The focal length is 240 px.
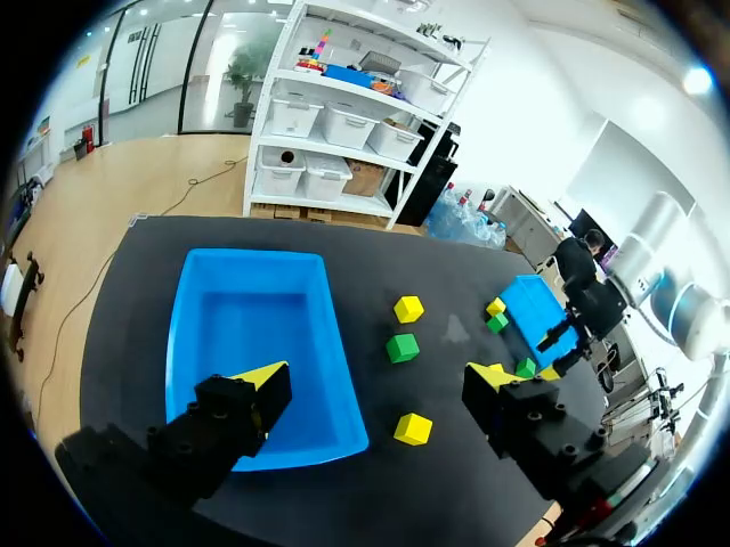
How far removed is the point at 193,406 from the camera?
5.7cm

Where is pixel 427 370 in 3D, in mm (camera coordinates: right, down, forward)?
(74, 134, 327)

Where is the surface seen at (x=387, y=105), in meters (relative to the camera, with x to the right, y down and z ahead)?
(0.086, -1.362, 1.528)

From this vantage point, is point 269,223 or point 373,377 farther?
point 269,223

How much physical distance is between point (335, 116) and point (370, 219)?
92.1 cm

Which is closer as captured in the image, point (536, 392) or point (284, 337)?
point (536, 392)

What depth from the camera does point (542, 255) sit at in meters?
2.49

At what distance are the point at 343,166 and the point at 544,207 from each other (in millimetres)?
2302

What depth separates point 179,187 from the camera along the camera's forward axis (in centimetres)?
127.9

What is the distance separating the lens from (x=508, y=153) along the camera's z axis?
2.08 meters

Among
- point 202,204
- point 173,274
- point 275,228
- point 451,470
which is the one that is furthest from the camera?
point 202,204

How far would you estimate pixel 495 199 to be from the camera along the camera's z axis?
253.8cm

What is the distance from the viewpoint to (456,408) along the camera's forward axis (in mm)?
299

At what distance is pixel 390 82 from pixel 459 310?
1.51 m

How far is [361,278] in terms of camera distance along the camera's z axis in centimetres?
39.9

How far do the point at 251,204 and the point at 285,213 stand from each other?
0.855 ft

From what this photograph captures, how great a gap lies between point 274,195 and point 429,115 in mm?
1126

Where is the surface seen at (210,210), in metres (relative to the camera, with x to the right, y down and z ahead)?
(-1.117, -0.462, 1.291)

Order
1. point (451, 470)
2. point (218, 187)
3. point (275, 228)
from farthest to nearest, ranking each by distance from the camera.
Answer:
point (218, 187)
point (275, 228)
point (451, 470)

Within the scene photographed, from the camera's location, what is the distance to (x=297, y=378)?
0.25 metres

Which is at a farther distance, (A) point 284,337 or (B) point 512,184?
(B) point 512,184

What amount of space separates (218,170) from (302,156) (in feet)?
2.88

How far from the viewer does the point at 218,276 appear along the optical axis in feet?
0.83
